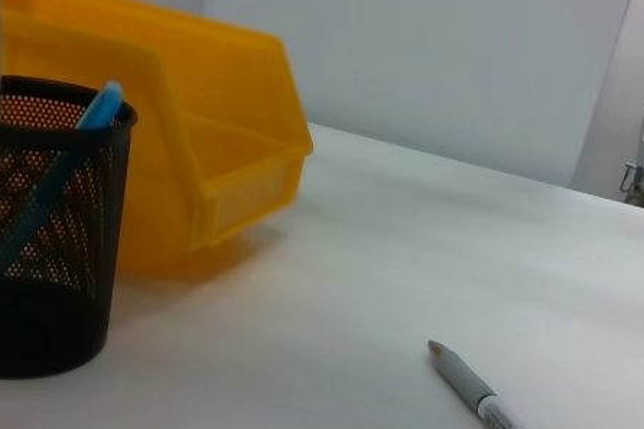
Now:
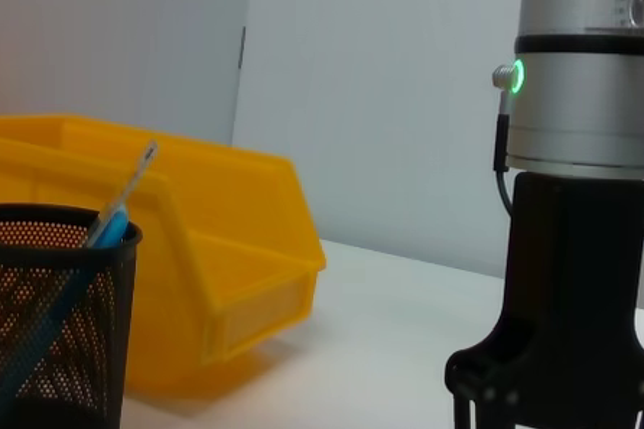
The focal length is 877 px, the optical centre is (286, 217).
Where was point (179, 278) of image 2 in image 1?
[169, 160]
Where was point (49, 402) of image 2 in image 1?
[36, 284]
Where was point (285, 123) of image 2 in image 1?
out of view
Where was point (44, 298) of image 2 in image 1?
[36, 179]
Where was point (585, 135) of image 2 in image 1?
moved
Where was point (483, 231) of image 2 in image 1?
[459, 117]
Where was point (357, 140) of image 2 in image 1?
[337, 17]
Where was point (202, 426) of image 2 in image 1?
[190, 310]
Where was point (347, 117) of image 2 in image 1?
out of view
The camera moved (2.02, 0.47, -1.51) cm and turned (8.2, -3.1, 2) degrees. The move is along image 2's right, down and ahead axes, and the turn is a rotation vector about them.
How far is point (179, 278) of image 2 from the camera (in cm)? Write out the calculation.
In image 1: (169, 160)
Lens distortion: small
Corrected for the turn = (169, 160) rotated by (-8.2, 3.1, -2) degrees = (217, 289)
Shift in x = 217 - 179 = 38 px
Pixels from centre = 217 - 286 = -69 px
Depth = (focal length * move right - pixels from centre * move ahead) / shift = (877 * 2.02 - (-69) * (-1.51)) / 38 = (1771.54 - 104.19) / 38 = 1667.35 / 38 = 43.9 cm
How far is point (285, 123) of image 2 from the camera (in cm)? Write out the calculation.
In image 1: out of view, so can't triangulate
Estimated depth ~ 94.5 cm
